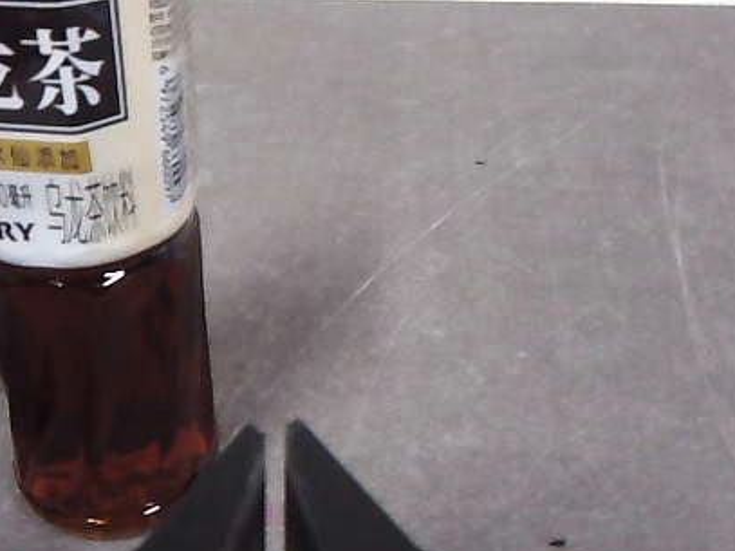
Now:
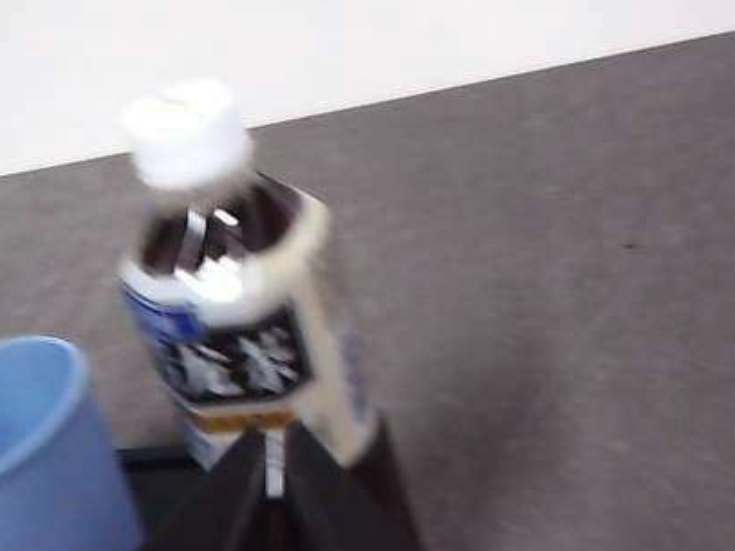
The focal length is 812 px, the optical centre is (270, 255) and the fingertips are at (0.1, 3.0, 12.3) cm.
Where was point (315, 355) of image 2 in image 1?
[133, 83]
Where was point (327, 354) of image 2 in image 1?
[149, 90]
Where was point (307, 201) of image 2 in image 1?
out of view
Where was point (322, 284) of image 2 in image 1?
out of view
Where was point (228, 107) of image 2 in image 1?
out of view
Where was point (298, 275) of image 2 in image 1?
out of view
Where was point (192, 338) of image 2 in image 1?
out of view
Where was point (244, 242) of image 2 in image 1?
out of view
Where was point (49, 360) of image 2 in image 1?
out of view
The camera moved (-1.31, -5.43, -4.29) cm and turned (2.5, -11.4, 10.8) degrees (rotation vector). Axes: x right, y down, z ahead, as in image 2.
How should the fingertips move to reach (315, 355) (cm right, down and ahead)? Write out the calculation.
Match in image 1: (133, 83)
Lens distortion: small
With the camera's turn undone = (133, 83) rotated by (-2.5, 11.4, -10.8) degrees = (270, 135)
Parallax in y = 135 - 355 = -220 px
Pixels from centre = 135 - 255 = -120 px
Depth = (focal length · move down - pixels from centre · move ahead) / parallax = (812 · (-5.43) - (-120) · (-4.29)) / (-220) = (-4409.16 - 514.8) / (-220) = -4923.96 / (-220) = 22.4 cm
Right of the camera = (x - centre x) · depth / focal length = (315 - 270) · 22.4 / 812 = 1.2 cm
Down from the camera = (y - centre y) · depth / focal length = (355 - 255) · 22.4 / 812 = 2.8 cm
Offset = (right, down, depth) - fingertips = (1.2, 2.8, 22.4) - (0.1, 3.0, 12.3) = (1.1, -0.2, 10.1) cm
Between the fingers? no
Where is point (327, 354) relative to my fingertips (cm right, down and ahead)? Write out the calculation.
Match in image 1: (149, 90)
Lens distortion: small
With the camera's turn undone = (149, 90) rotated by (-2.5, 11.4, -10.8) degrees = (286, 138)
Parallax in y = 138 - 354 = -216 px
Pixels from centre = 138 - 255 = -117 px
Depth = (focal length · move down - pixels from centre · move ahead) / parallax = (812 · (-5.43) - (-117) · (-4.29)) / (-216) = (-4409.16 - 501.93) / (-216) = -4911.09 / (-216) = 22.7 cm
Right of the camera = (x - centre x) · depth / focal length = (327 - 270) · 22.7 / 812 = 1.6 cm
Down from the camera = (y - centre y) · depth / focal length = (354 - 255) · 22.7 / 812 = 2.8 cm
Offset = (right, down, depth) - fingertips = (1.6, 2.8, 22.7) - (0.1, 3.0, 12.3) = (1.5, -0.2, 10.4) cm
Between the fingers? no
